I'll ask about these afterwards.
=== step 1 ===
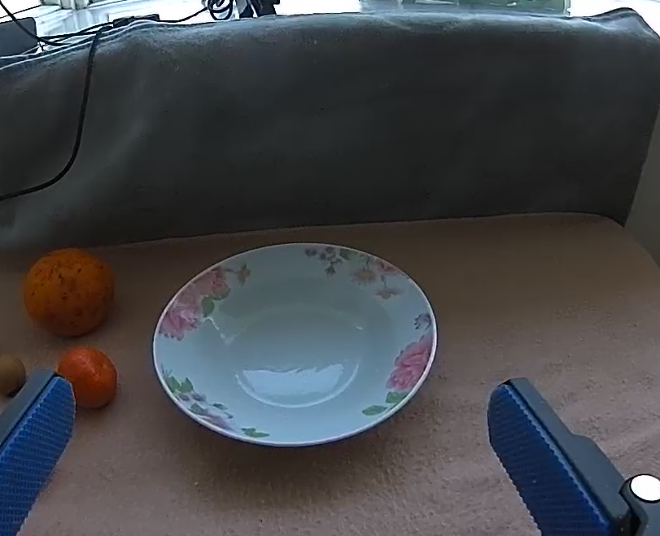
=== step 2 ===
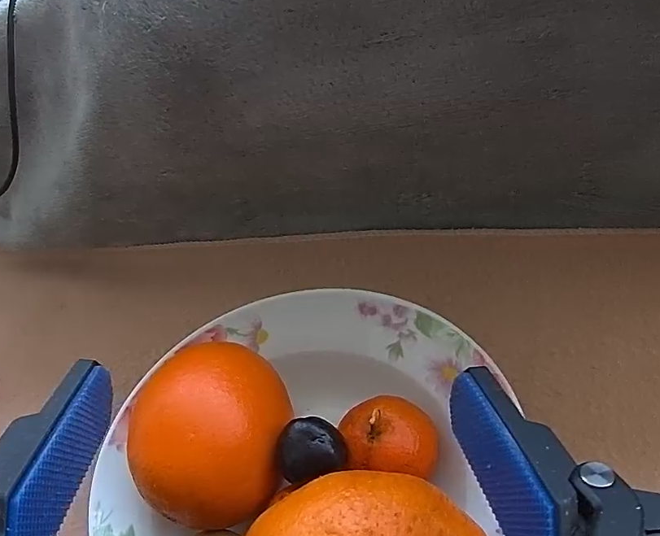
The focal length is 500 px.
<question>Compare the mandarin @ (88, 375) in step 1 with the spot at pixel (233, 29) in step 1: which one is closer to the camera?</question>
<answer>The mandarin @ (88, 375) in step 1</answer>
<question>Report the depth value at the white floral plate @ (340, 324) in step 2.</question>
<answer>22.0 centimetres</answer>
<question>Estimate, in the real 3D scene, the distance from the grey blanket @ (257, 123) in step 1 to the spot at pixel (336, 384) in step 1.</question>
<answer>19.8 centimetres</answer>
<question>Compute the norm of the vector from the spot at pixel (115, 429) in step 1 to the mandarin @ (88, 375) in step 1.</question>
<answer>3.8 centimetres</answer>
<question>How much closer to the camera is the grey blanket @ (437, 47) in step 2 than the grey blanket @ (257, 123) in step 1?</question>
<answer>19.6 centimetres</answer>
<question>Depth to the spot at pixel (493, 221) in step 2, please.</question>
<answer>23.8 centimetres</answer>
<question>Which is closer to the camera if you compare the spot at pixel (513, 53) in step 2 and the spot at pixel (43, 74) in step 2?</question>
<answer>The spot at pixel (513, 53) in step 2</answer>
